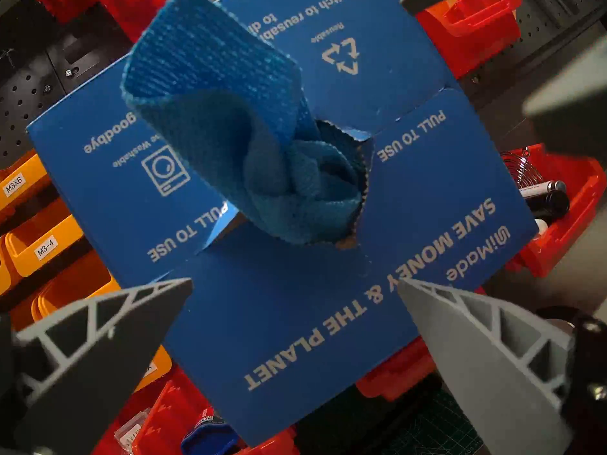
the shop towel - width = 4.4 cm
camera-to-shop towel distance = 9.1 cm
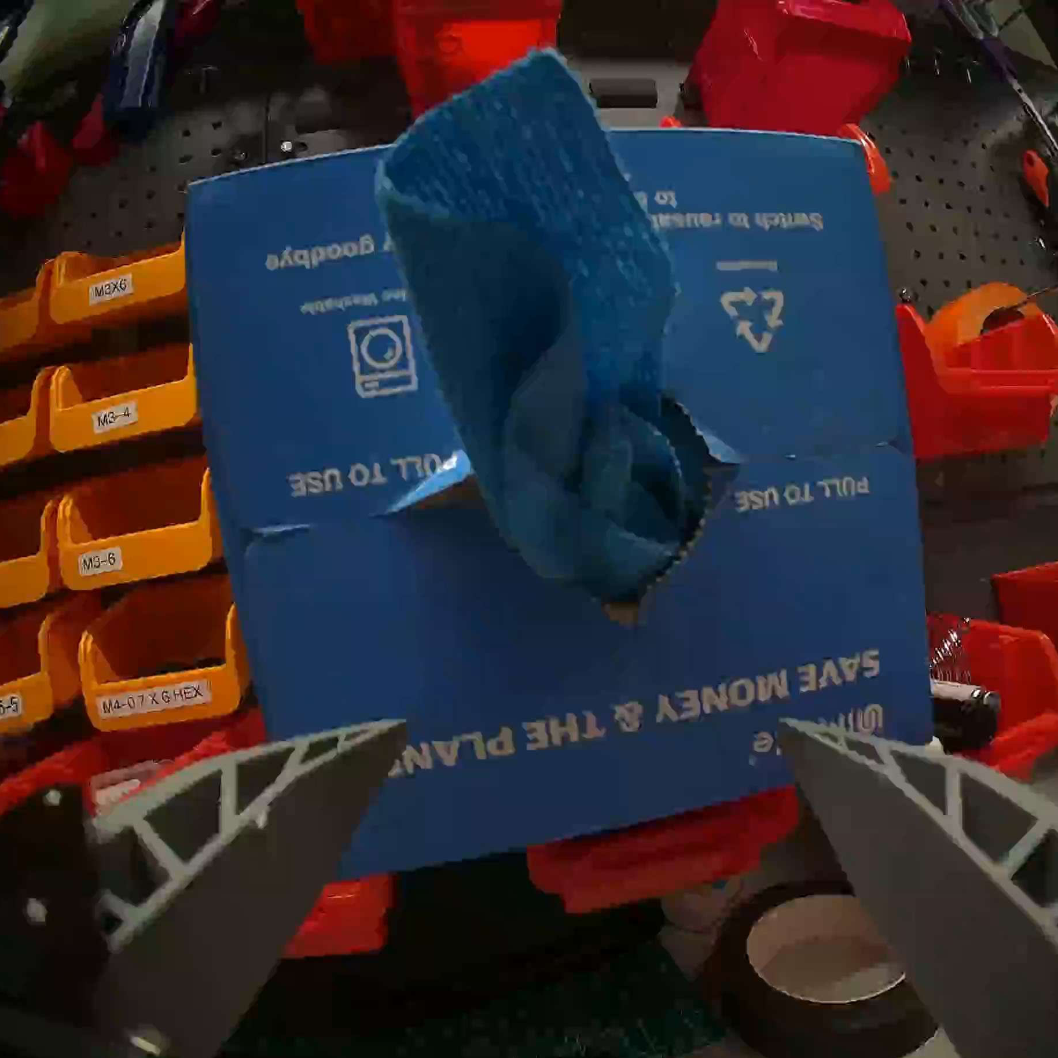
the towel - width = 4.5 cm
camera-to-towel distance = 9.3 cm
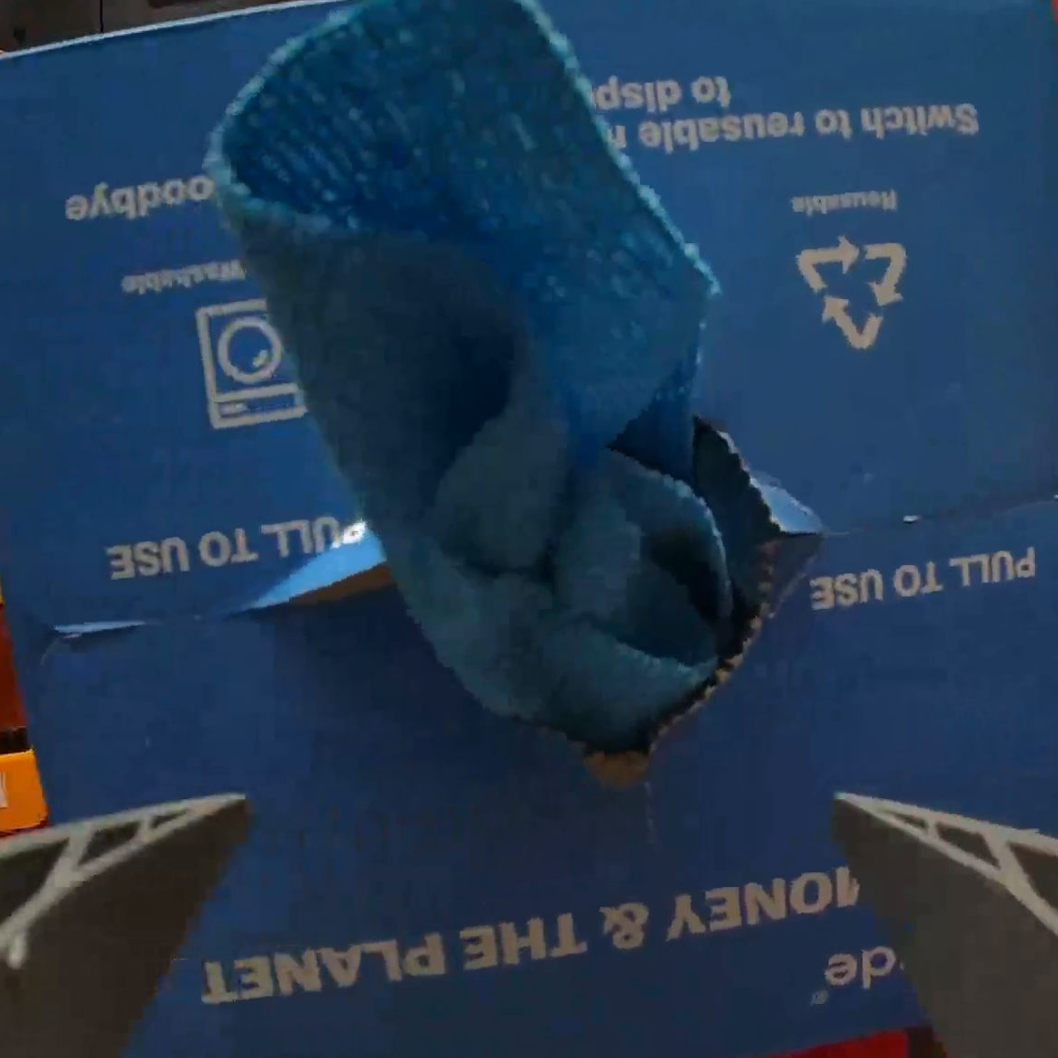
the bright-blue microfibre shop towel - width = 4.5 cm
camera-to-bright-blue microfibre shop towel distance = 9.1 cm
